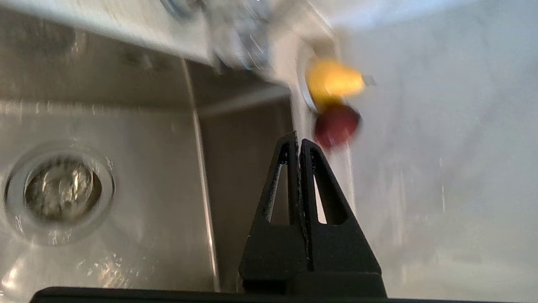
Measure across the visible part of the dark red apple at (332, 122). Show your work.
True span ≈ 6.7 cm
Edge pixels: (322, 112), (349, 139)
Span in pixels = √((349 − 322)² + (139 − 112)²) = 38 px
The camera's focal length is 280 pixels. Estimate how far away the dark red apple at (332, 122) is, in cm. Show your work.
Distance from the camera = focal length × true span ÷ span in pixels = 280 × 6.7 ÷ 38 = 49.4 cm
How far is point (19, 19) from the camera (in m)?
0.175
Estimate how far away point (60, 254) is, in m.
0.342
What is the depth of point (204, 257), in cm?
55.7
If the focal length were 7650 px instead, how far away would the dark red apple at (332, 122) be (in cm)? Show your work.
Distance from the camera = focal length × true span ÷ span in pixels = 7650 × 6.7 ÷ 38 = 1348.8 cm
